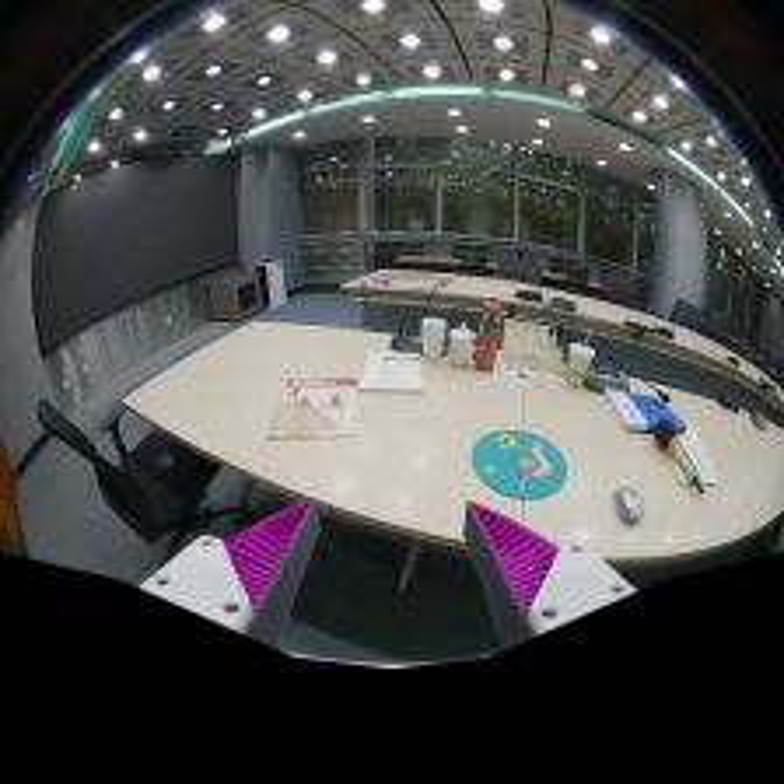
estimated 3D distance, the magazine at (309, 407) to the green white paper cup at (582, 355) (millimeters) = 826
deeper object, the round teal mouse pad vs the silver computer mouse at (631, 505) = round teal mouse pad
